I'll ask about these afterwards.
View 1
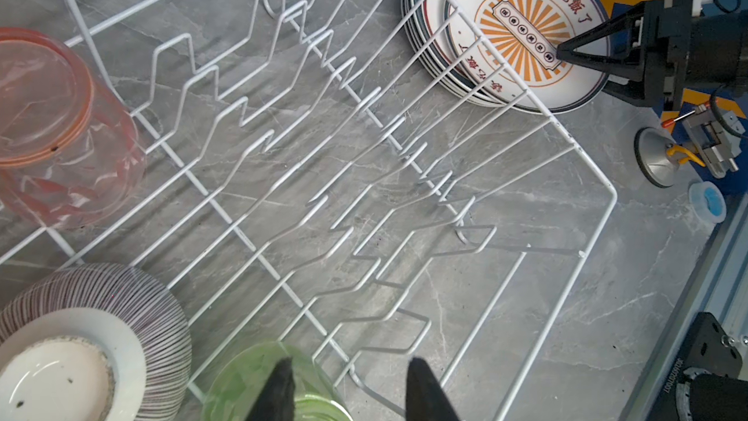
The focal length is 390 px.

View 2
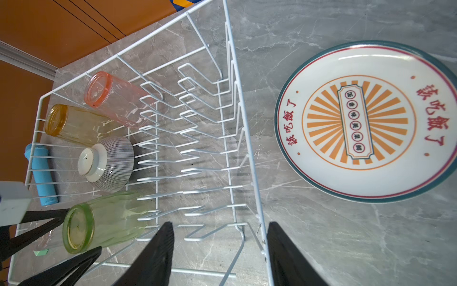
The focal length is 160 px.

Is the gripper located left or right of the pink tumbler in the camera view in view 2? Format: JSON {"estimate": "right"}
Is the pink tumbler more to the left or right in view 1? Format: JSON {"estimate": "left"}
